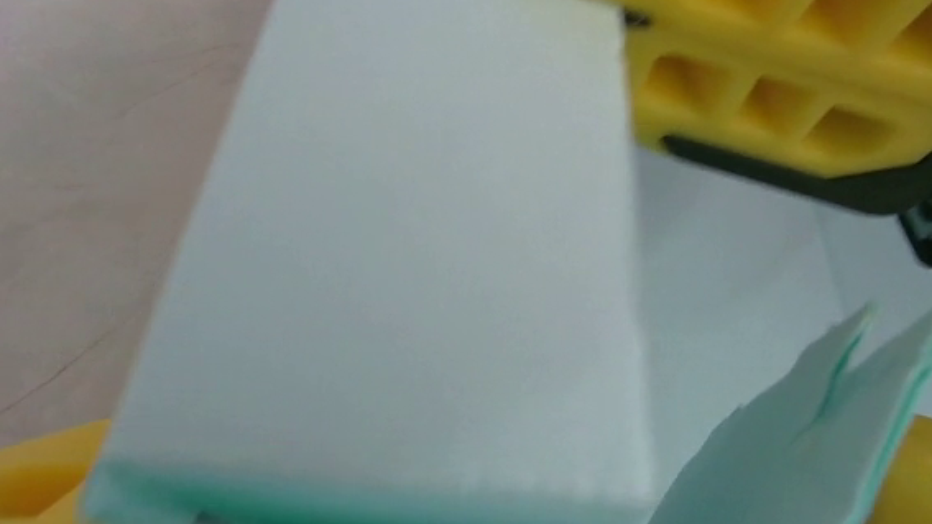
The scene depth at the box seen at (438, 265) is 2 in.
